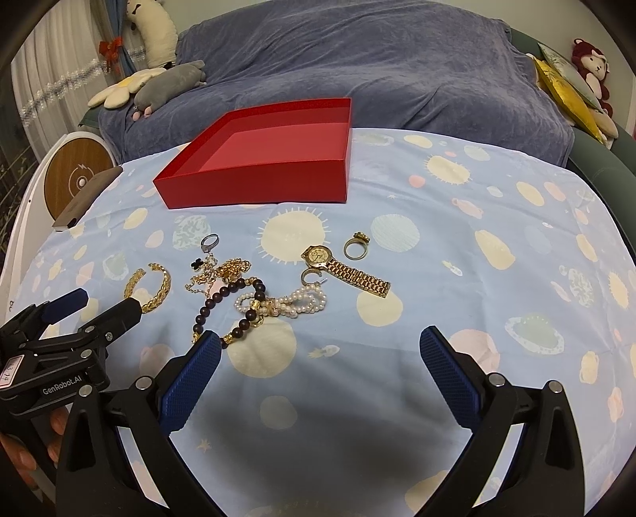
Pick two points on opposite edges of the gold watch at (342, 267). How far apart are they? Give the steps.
Physical size ≈ 7.8 cm
Edges: (303, 252), (390, 286)
Size in the image = √((390 - 303)² + (286 - 252)²) = 93 px
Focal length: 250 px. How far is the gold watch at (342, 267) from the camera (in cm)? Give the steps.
Depth = focal length × physical size / size in the image = 250 × 7.8 / 93 = 21.0 cm
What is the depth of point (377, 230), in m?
0.220
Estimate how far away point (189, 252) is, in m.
0.226
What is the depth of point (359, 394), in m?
0.134
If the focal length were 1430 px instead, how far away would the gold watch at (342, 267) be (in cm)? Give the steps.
Depth = focal length × physical size / size in the image = 1430 × 7.8 / 93 = 119.9 cm
